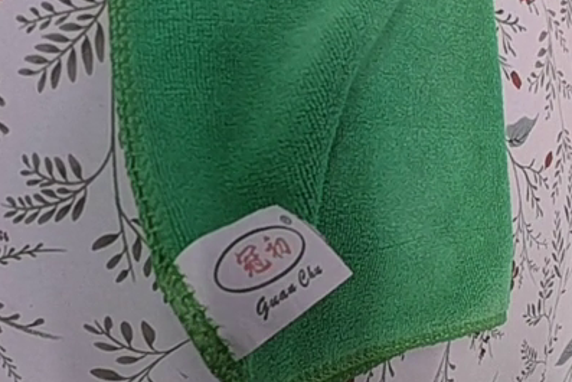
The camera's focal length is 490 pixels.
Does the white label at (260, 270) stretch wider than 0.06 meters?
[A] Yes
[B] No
[B]
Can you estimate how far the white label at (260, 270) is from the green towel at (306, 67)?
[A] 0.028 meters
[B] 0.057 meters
[B]
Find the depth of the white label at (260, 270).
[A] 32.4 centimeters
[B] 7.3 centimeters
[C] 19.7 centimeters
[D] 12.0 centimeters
[D]
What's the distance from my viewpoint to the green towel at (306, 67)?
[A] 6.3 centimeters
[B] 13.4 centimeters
[B]
